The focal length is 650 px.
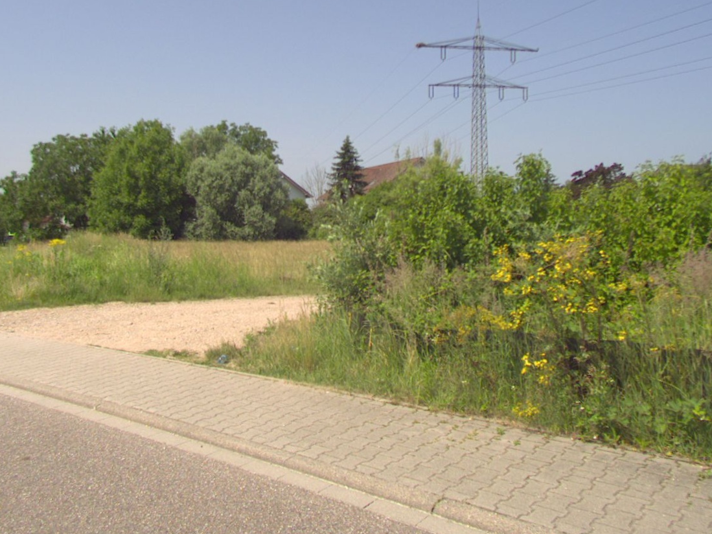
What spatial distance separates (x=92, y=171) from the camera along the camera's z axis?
196ft

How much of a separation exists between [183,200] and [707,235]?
56.4 meters

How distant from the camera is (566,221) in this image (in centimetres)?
697

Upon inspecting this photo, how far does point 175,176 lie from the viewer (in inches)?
2207

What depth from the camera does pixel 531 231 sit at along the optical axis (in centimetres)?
650

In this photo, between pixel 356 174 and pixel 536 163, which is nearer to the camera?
pixel 536 163

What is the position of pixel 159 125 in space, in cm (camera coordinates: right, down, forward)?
(-1906, -1327, 6023)

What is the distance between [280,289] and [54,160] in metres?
52.8

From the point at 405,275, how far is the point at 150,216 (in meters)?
52.0

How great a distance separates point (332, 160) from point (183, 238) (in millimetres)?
25540

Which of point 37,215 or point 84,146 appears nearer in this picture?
point 84,146

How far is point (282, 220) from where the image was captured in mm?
60100

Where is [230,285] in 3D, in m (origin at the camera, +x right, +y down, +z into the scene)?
(-3.04, 0.43, 15.48)

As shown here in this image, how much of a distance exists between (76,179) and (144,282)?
5364 centimetres

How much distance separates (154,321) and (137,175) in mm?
45273

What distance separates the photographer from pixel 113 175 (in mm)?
52179

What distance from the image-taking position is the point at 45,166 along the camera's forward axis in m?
57.5

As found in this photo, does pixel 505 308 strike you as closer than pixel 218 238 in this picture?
Yes

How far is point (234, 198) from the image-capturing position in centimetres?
5549

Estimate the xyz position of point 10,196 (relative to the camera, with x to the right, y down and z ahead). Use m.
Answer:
(-34.01, -6.68, 59.97)

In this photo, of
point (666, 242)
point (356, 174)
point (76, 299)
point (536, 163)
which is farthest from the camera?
point (356, 174)

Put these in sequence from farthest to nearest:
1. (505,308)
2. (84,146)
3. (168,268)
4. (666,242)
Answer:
1. (84,146)
2. (168,268)
3. (666,242)
4. (505,308)

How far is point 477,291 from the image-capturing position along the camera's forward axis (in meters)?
6.09
